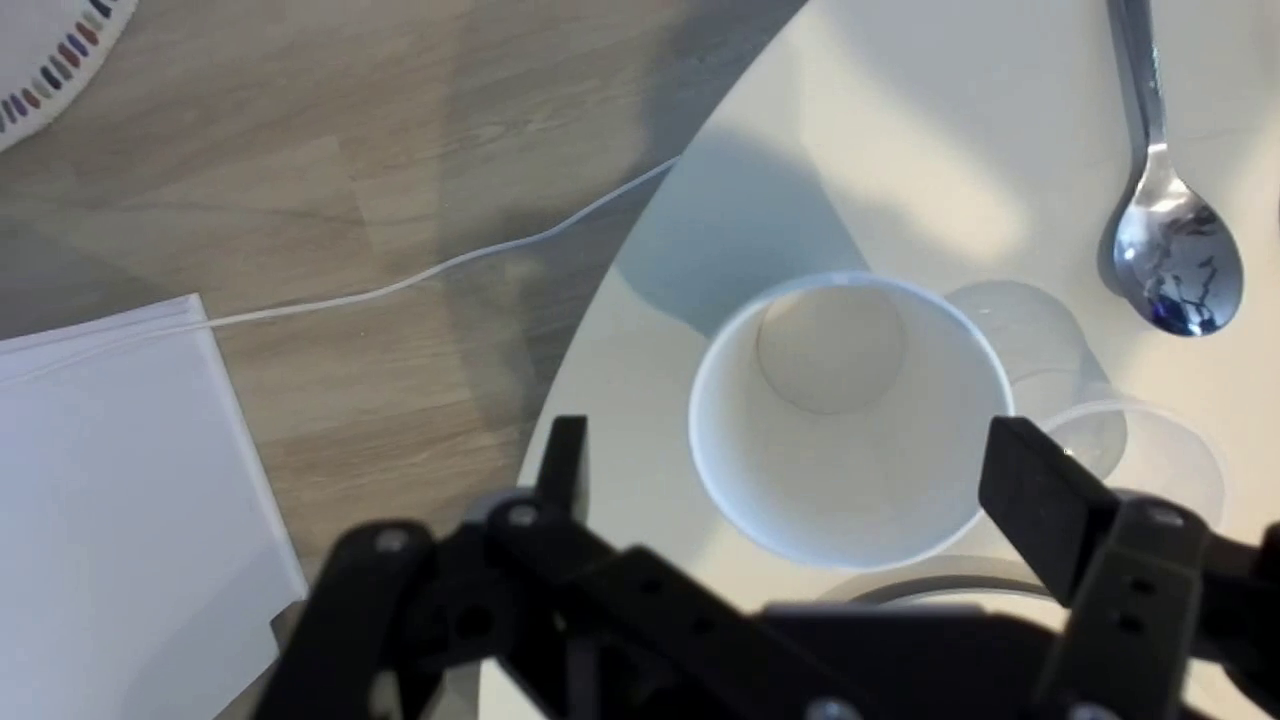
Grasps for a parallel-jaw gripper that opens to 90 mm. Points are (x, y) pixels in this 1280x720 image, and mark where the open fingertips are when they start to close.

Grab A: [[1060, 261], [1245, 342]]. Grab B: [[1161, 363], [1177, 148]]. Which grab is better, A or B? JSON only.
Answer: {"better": "A", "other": "slips"}

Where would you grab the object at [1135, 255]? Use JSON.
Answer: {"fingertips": [[1083, 250], [1263, 241]]}

